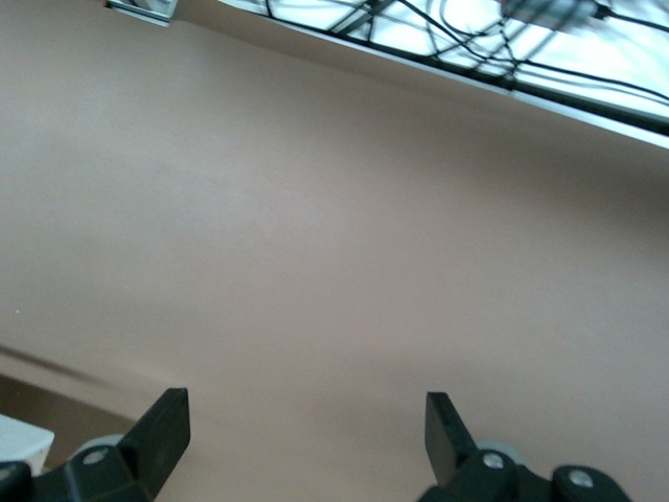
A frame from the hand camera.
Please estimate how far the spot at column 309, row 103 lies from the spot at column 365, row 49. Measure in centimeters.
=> 8.8 centimeters
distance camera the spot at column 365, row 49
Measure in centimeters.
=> 45.9 centimeters
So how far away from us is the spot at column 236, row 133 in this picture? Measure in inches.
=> 18.1 inches
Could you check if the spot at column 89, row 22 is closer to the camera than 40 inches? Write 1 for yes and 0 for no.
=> 1
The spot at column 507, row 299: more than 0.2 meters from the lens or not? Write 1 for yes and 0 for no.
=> 1
